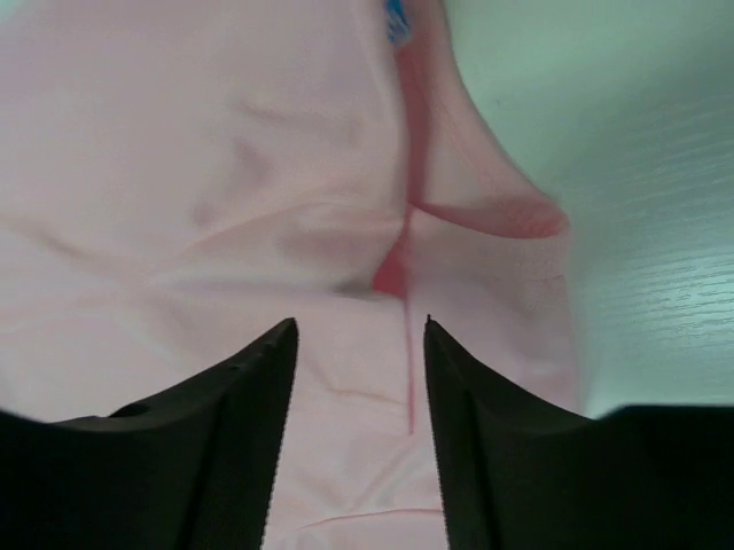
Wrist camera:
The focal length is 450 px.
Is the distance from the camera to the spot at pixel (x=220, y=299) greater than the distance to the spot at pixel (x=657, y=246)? yep
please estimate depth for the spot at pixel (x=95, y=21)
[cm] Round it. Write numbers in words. eighteen centimetres
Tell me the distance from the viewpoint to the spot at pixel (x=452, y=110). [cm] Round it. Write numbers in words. fourteen centimetres
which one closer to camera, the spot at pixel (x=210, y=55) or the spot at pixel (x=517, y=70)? the spot at pixel (x=517, y=70)
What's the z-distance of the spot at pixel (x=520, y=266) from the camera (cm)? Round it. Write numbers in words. sixteen centimetres
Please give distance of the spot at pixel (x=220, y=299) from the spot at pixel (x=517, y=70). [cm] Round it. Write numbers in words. sixteen centimetres
